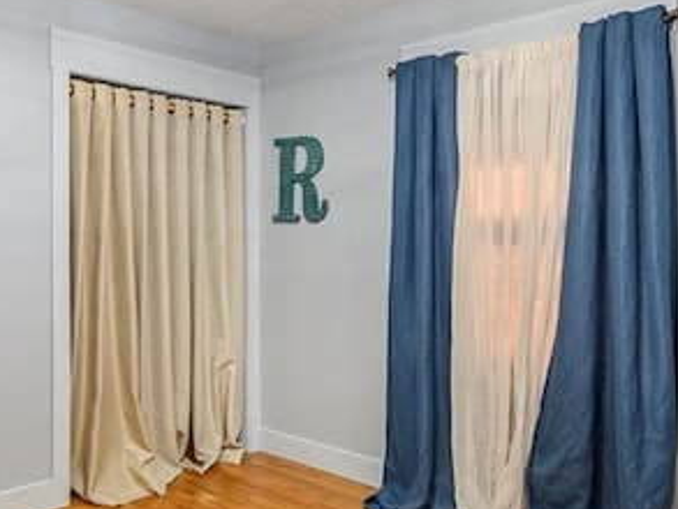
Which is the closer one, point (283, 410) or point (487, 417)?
point (487, 417)

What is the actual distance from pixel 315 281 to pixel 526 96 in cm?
155

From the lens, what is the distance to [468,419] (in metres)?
3.32

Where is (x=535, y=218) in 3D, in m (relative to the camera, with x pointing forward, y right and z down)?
(3.19, 0.82, -0.15)

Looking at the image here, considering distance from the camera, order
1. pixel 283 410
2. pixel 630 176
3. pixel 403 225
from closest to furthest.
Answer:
1. pixel 630 176
2. pixel 403 225
3. pixel 283 410

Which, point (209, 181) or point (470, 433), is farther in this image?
point (209, 181)

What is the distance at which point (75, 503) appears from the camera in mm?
3271

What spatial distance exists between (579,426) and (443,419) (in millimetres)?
666

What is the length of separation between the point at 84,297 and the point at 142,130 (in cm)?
96

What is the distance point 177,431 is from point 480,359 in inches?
66.8

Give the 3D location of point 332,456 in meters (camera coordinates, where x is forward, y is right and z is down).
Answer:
(4.00, -0.06, 1.16)

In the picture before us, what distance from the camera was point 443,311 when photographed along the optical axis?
3.46m

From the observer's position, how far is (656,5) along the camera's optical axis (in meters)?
2.94

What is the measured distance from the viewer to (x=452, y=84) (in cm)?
345

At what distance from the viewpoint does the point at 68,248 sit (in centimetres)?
324

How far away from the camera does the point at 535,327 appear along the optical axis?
316 cm

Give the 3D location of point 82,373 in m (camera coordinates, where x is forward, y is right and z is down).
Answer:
(3.39, -1.33, 0.62)

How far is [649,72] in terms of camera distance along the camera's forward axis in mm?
2908

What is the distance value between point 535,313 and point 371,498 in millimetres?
1259

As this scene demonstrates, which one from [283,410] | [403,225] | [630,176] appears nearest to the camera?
[630,176]

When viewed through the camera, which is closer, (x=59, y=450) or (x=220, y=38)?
(x=59, y=450)

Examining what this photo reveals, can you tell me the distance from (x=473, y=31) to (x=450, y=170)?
0.67 metres

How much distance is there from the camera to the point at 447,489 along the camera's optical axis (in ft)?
11.2
